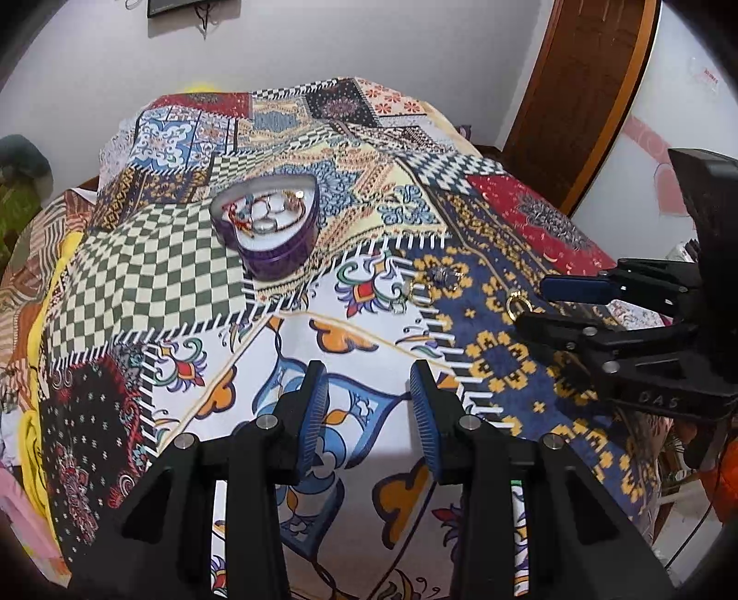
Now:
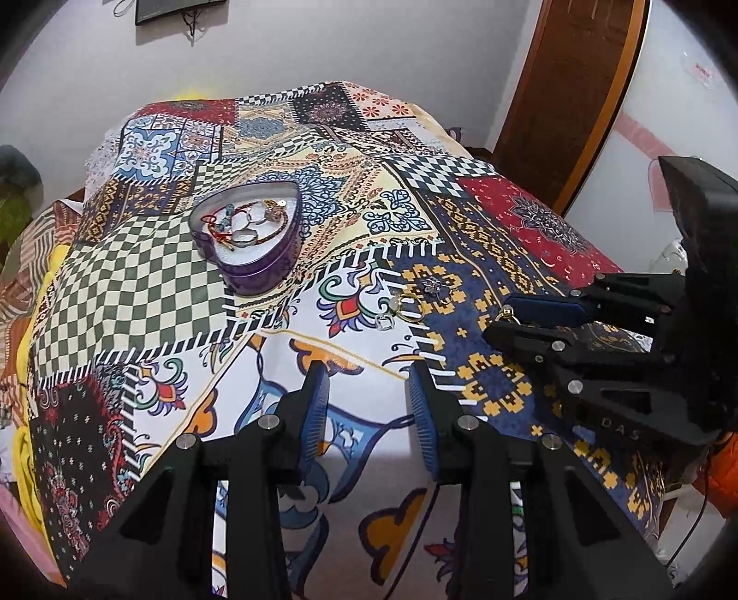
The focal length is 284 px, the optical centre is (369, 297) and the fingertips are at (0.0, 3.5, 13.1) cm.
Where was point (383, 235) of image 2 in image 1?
[396, 226]
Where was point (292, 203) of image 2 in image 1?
[309, 194]
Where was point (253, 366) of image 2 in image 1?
[272, 345]
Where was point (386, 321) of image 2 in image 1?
[398, 306]
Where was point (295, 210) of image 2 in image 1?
[313, 201]
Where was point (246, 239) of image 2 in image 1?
[266, 227]
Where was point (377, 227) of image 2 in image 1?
[390, 219]
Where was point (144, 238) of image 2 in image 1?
[162, 225]
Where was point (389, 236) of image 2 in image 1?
[401, 227]
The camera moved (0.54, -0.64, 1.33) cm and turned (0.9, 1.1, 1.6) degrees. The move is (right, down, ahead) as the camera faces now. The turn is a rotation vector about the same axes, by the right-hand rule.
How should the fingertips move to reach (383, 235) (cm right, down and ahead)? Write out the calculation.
Match in image 1: (396, 226)
Lens distortion: small
Corrected for the turn = (396, 226) rotated by (-0.9, -1.1, -1.6) degrees = (388, 230)
Disparity in x = 388 - 383 = 5 px, too small to triangulate
Estimated depth ≈ 19.6 cm
Right of the camera = (x - centre x) × depth / focal length = (383 - 369) × 19.6 / 284 = 1.0 cm
Down from the camera = (y - centre y) × depth / focal length = (235 - 297) × 19.6 / 284 = -4.3 cm
Offset = (right, down, depth) - fingertips = (1.0, -4.3, 19.6) - (0.0, 3.5, 13.1) = (1.0, -7.8, 6.5) cm
Would closing now pinch that exact spot? no
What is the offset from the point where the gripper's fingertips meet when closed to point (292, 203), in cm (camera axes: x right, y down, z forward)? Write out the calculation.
Match in image 1: (309, 194)
Lens distortion: too large to triangulate
Estimated depth ≈ 22.0 cm
Right of the camera ≈ -6.4 cm
Down from the camera ≈ -7.8 cm
Offset = (right, down, depth) - fingertips = (-6.4, -7.8, 22.0) - (0.0, 3.5, 13.1) = (-6.4, -11.3, 8.9) cm
Would closing now pinch that exact spot? no
